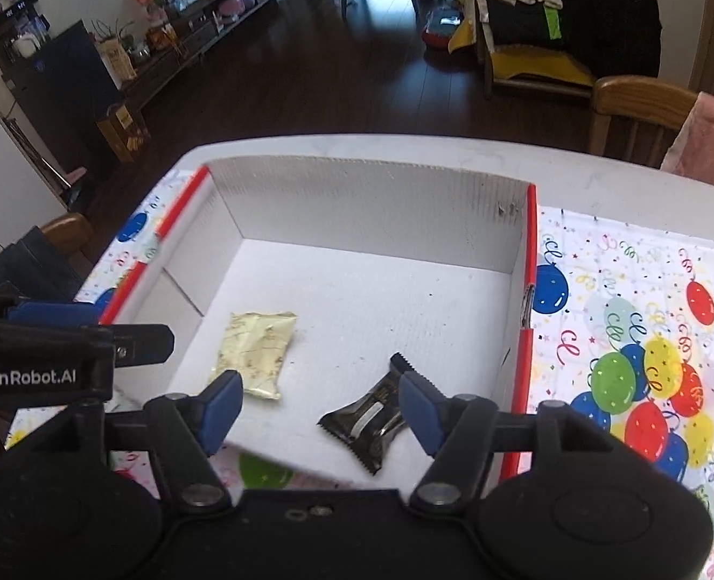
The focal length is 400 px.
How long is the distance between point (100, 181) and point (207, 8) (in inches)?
72.85

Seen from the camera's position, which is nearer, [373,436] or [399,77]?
[373,436]

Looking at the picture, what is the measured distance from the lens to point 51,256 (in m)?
0.493

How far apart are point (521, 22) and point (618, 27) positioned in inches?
17.18

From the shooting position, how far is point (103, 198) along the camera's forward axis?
5.959 feet

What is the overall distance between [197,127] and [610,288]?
2247mm

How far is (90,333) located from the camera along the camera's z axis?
0.396ft

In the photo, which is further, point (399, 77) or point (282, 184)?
point (399, 77)

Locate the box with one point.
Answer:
(384,305)

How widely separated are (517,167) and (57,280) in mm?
673

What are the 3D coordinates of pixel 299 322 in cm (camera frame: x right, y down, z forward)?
(-5.0, 2.8, 35.0)

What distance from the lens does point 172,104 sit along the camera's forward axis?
229.3cm

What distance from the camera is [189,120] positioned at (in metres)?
2.100

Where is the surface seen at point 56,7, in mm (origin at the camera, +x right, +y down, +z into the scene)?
(-1811, -1771, 1470)

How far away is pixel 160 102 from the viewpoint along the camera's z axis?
2370mm

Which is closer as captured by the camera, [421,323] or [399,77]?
[421,323]

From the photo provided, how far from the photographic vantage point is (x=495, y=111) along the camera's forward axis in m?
1.674

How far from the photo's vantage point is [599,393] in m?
0.269
